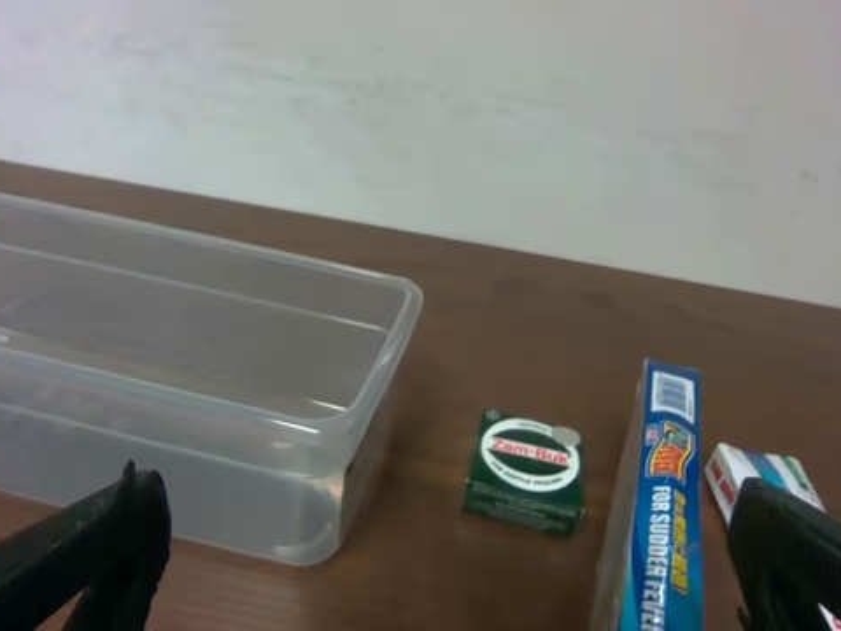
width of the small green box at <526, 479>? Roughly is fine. 6 cm
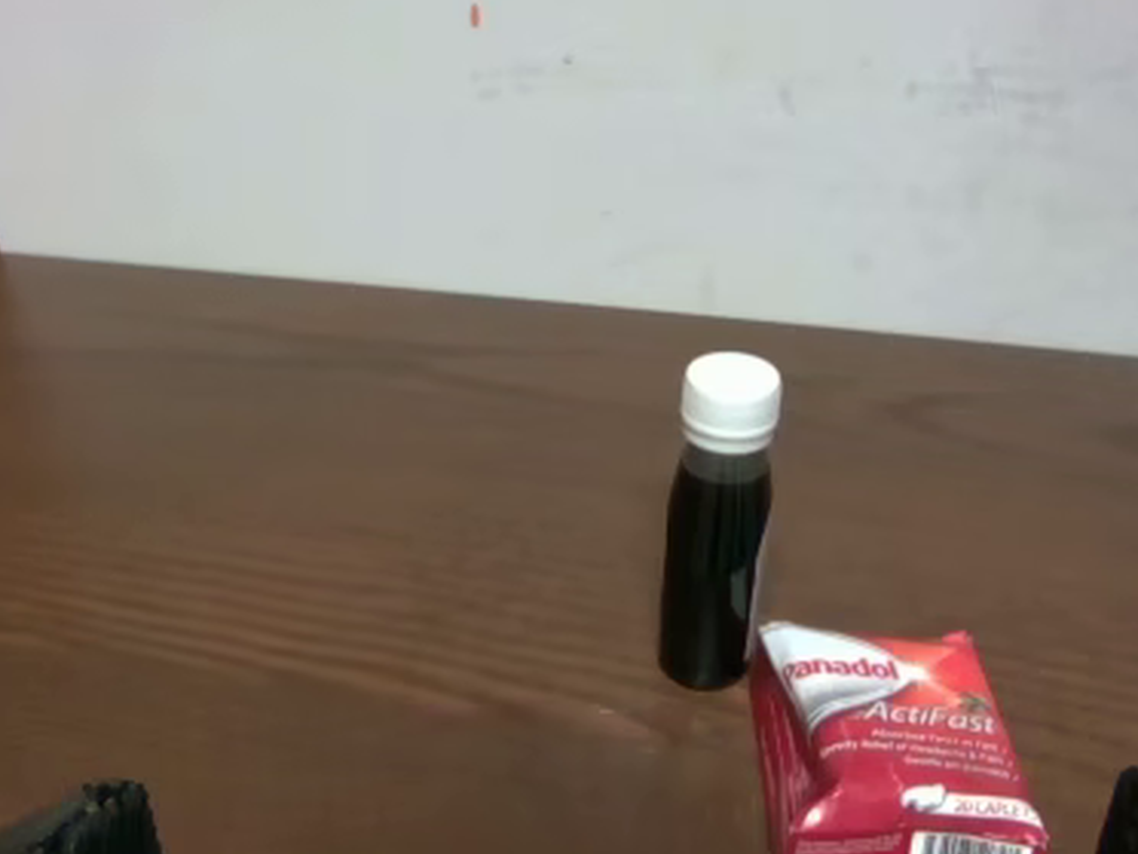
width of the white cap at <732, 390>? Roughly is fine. 3 cm
